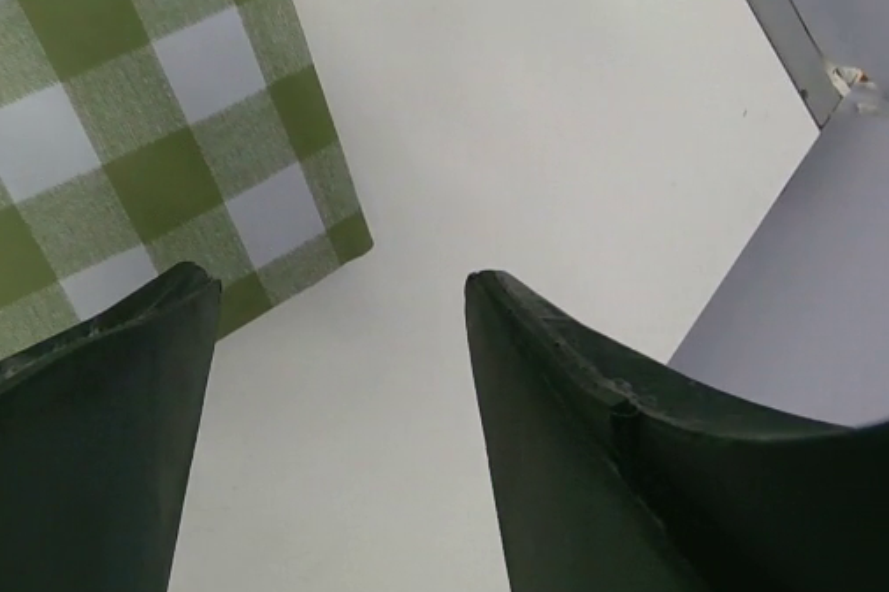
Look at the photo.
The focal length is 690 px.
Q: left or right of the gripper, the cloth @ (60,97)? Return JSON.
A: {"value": "left"}
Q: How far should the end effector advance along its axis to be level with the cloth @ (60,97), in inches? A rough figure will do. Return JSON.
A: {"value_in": 2}
